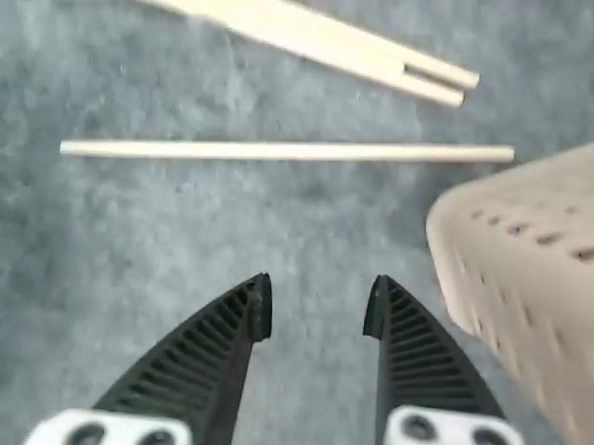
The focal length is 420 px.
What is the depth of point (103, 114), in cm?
18.8
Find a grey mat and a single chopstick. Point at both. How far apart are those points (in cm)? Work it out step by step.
Grey mat: at (140, 260), depth ≈ 20.3 cm
Single chopstick: at (279, 151), depth ≈ 19.2 cm
Gap across the image ≈ 8.4 cm
Depth gap = 20.3 − 19.2 = 1.1 cm
Straight-line distance = √(gap across the image² + depth gap²) = √(8.4² + 1.1²) = 8.5 cm
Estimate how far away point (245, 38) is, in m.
0.18
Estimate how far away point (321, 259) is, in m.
0.20
